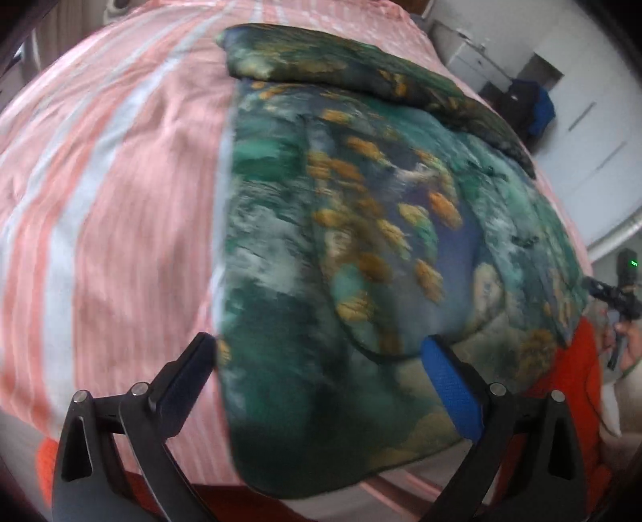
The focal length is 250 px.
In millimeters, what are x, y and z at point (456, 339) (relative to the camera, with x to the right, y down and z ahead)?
(88, 46, 137)

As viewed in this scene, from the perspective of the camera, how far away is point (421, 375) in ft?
0.398

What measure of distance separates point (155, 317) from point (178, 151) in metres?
0.138

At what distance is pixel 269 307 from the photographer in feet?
0.357

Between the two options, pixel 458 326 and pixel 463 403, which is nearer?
pixel 463 403

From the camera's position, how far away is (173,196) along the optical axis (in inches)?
5.96

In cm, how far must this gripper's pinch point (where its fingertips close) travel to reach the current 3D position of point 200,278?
7.8

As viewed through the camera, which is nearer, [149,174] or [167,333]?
[167,333]

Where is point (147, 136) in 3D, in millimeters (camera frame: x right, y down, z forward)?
(-161, -122, 166)

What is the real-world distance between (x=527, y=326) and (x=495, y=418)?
0.166m

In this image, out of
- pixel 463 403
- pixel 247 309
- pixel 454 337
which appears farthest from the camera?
pixel 454 337

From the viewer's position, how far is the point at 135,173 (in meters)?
0.148

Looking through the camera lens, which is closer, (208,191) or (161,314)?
(161,314)

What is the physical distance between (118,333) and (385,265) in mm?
165

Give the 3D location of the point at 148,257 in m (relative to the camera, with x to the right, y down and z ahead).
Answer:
(-0.108, -0.006, 0.130)

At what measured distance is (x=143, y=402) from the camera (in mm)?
55

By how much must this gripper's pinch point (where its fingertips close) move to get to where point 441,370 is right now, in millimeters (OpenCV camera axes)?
(51, 8, -42)

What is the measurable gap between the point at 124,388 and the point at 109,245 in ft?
0.306

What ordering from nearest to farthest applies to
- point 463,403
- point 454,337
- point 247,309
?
point 463,403 → point 247,309 → point 454,337

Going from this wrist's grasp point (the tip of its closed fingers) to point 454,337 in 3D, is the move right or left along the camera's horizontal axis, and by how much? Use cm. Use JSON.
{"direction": "right", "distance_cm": 8.6}

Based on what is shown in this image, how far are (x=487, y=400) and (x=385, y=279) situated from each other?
8.9cm

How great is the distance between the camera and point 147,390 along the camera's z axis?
61 mm

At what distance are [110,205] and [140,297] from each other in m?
0.083

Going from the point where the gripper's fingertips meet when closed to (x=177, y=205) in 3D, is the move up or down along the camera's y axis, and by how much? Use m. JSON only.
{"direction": "up", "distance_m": 0.078}

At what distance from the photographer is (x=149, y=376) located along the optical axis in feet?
0.343

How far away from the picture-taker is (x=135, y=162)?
152mm

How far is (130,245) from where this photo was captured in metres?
0.129
